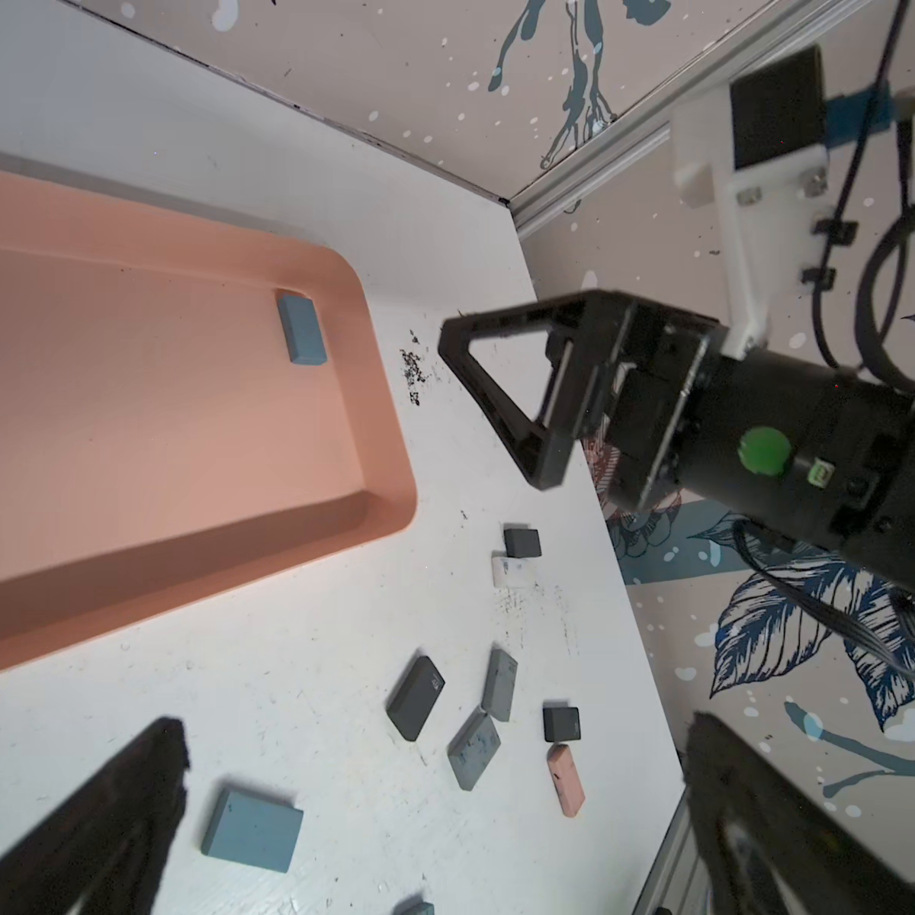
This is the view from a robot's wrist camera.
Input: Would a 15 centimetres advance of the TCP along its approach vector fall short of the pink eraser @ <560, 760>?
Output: Yes
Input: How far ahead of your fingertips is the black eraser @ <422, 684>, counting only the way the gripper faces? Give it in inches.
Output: Approximately 7.1 inches.
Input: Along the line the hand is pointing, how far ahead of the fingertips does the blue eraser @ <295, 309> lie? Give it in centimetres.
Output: Estimated 29.2 centimetres.
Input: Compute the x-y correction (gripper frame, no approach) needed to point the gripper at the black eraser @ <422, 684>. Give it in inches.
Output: Move 0.2 inches to the left and 8.0 inches down.
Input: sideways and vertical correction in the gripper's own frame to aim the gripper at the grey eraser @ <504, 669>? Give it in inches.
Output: In the gripper's frame, pointing the fingers straight at the grey eraser @ <504, 669> calls for a shift of 2.3 inches to the right and 9.8 inches down.
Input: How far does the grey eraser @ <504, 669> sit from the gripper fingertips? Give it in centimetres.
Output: Close to 34.5 centimetres.
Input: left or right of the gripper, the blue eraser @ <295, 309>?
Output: Left, judging by the image.
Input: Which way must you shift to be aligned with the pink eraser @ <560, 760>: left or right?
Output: Hmm, right.
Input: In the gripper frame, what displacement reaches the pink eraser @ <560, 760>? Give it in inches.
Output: The hand-frame displacement from the fingertips to the pink eraser @ <560, 760> is 4.3 inches to the right, 13.0 inches down and 8.4 inches forward.
